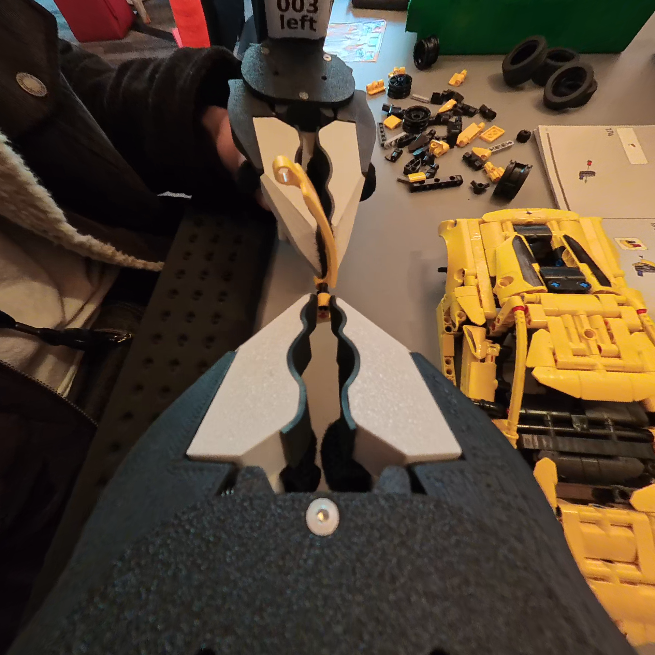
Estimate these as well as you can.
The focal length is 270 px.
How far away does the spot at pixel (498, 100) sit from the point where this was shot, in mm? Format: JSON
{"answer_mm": 346}
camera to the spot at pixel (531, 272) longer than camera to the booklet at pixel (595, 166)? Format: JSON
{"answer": false}
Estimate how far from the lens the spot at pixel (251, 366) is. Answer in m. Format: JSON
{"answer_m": 0.089}
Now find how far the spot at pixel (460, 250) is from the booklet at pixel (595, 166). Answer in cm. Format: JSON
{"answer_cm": 21.7}
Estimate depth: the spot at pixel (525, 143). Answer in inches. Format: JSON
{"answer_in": 12.3}
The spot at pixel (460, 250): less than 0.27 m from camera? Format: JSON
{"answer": true}
